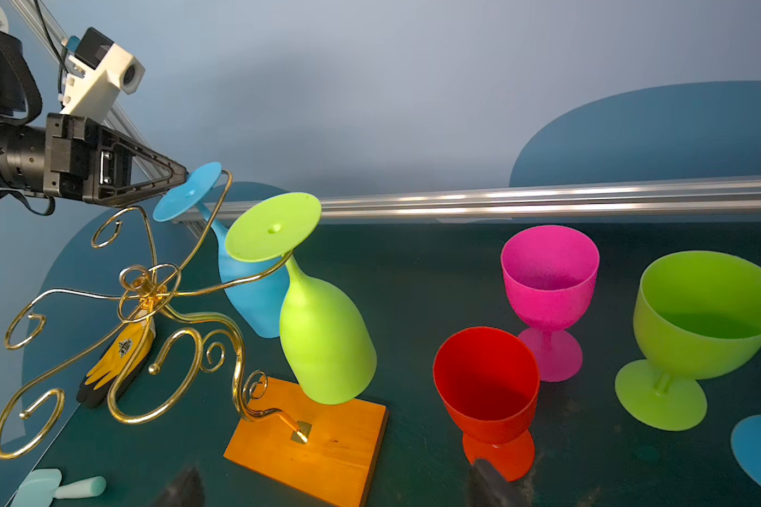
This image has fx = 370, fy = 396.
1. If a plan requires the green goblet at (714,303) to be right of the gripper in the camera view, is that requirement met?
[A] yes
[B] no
A
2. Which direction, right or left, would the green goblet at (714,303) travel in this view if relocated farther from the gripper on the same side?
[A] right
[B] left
A
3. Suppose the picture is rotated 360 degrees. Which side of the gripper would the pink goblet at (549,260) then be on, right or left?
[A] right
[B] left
A
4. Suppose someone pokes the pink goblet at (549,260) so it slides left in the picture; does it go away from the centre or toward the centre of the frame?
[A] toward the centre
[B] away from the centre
A
